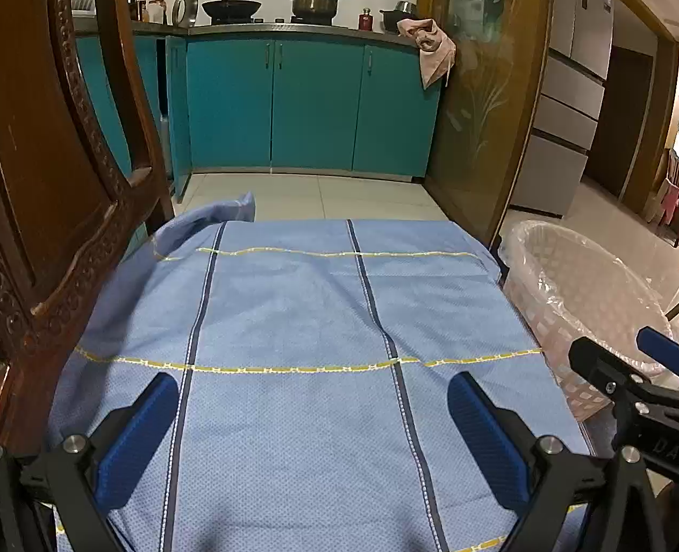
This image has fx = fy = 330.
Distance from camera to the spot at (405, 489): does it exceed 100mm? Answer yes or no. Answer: yes
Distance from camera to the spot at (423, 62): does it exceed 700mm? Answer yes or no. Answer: yes
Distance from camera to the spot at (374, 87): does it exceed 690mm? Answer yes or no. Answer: yes
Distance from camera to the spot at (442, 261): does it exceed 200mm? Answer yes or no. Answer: yes
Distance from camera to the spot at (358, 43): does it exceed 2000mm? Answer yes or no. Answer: no
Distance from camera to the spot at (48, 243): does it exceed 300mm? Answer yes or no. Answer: no
